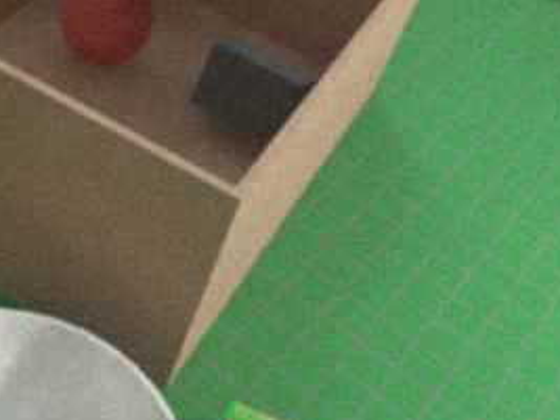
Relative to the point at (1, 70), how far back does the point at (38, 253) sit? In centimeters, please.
7.2
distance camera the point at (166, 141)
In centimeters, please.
70.3
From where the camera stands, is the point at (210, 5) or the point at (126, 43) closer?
point at (126, 43)
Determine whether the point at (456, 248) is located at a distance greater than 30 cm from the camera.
Yes.
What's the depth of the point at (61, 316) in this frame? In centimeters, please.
54.5
